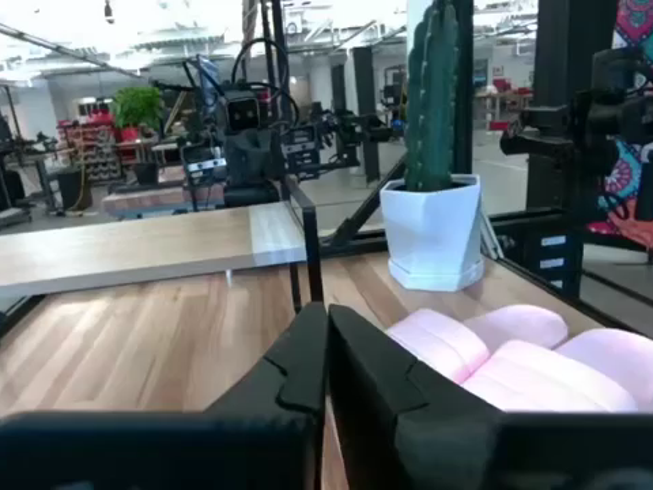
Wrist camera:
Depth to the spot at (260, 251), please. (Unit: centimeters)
37 cm.
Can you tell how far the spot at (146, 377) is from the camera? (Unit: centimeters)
44 cm.
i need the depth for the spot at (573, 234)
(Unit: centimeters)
87 cm.
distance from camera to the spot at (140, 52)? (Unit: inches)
161 in.
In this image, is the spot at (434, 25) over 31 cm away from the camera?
Yes.
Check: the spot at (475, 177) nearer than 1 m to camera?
Yes.
